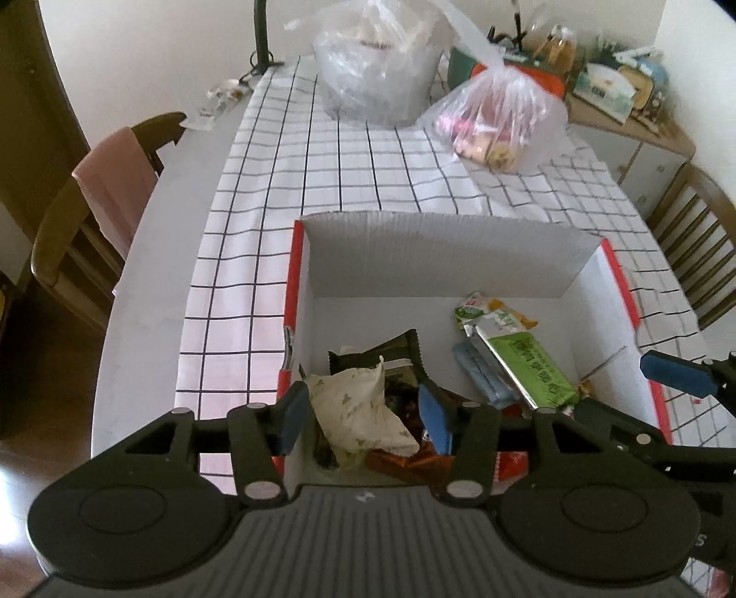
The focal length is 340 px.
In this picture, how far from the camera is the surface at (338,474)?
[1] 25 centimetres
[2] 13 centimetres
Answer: 1
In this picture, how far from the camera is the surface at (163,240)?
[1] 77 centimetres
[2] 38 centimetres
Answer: 2
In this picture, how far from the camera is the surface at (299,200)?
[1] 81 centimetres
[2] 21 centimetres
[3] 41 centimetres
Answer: 3
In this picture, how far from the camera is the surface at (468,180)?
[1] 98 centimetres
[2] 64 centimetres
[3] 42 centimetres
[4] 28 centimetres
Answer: 3
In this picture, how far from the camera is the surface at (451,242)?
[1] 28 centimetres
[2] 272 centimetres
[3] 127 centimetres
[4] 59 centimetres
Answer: 1
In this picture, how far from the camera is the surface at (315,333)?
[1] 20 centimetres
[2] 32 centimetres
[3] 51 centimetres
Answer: 2
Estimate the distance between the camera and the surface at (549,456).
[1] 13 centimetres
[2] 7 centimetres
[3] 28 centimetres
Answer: 2
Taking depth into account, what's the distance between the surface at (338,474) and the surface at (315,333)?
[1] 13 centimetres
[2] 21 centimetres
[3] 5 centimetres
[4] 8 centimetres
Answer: 1
